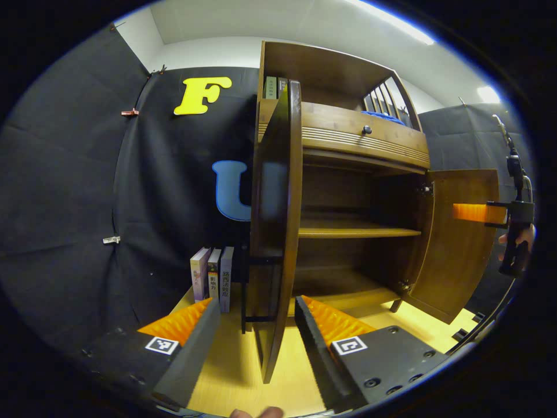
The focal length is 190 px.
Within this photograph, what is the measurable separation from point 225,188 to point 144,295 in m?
0.80

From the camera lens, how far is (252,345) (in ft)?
1.35

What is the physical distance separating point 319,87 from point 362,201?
28.05 inches

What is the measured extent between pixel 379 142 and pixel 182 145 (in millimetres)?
800

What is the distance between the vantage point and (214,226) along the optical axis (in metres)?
0.81

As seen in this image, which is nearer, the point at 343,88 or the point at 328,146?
the point at 328,146

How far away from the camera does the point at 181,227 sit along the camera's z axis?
2.540ft

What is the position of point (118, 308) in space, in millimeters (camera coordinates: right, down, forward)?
(-781, 573, 527)

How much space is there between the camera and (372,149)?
43.6 centimetres

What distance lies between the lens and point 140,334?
0.179ft

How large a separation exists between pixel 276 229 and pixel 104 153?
874mm

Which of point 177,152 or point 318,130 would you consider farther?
point 177,152

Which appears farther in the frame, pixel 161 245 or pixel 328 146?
pixel 161 245

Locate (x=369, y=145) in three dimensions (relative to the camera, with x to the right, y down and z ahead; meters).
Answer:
(0.250, -0.193, 0.434)

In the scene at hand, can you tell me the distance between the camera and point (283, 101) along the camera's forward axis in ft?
0.52

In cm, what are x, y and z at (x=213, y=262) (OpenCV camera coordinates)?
(-19.7, 18.7, 52.7)

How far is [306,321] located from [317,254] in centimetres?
75.4

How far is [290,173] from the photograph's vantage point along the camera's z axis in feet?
0.47

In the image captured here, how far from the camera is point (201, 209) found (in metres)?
0.79

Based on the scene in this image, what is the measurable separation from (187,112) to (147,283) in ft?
3.39

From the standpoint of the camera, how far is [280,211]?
6.52 inches
